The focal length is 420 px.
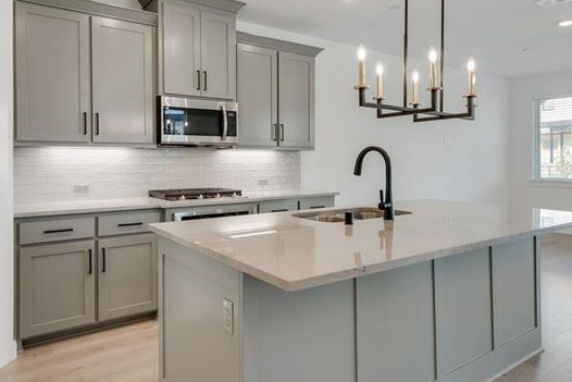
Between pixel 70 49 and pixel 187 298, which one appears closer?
pixel 187 298

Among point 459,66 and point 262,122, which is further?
point 459,66

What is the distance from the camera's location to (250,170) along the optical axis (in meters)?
4.40

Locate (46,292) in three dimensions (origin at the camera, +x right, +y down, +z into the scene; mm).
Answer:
(-1608, 667, 2746)

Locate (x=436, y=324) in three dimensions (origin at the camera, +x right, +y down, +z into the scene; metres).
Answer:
(0.73, 0.64, 2.16)

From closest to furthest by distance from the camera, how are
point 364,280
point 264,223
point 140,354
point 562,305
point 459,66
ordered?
point 364,280 → point 264,223 → point 140,354 → point 562,305 → point 459,66

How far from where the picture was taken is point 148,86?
3.30 metres

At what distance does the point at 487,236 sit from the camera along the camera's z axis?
1.82m

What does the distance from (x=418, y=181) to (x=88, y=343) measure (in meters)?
4.96

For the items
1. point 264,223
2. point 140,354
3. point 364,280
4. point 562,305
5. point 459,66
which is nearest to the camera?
point 364,280

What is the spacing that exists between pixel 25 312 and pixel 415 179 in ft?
17.1

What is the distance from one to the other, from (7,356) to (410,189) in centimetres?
524

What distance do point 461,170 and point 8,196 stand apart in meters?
6.46

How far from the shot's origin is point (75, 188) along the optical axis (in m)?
3.29

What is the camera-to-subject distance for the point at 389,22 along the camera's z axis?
440 cm

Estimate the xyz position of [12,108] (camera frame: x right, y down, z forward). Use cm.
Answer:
(-175, -53, 251)

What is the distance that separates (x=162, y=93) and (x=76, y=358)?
200cm

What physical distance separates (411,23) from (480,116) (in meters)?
3.47

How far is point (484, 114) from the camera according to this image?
7.31 m

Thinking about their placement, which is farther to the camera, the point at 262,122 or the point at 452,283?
the point at 262,122

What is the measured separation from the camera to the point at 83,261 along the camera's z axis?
2.86 meters

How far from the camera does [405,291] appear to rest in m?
2.00

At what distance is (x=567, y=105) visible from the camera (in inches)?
280
